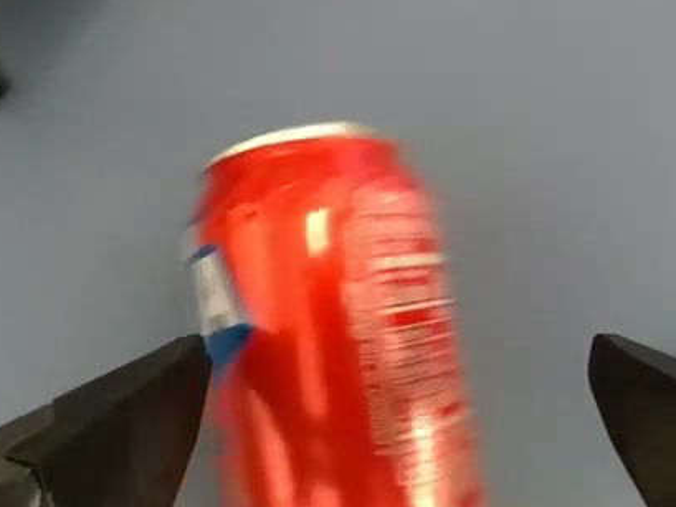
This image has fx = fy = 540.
By what amount is the spot at <192, 492> deeper than the spot at <625, 360>?
Options: 7.8 cm | 5.2 cm
5.2 cm
By what amount is the spot at <595, 23> deeper than the spot at <299, 354>?
Options: 2.2 cm | 6.1 cm | 3.7 cm | 10.2 cm
10.2 cm
Give the depth of the spot at <71, 37> relative to the camera.
Options: 14.9 cm | 23.4 cm
14.9 cm
Give me the range from the camera to the spot at <509, 205>.
Options: 29.5 cm | 18.5 cm
18.5 cm
What's the camera's distance to the spot at <595, 210>?
Options: 35.7 cm | 10.7 cm | 19.5 cm
19.5 cm
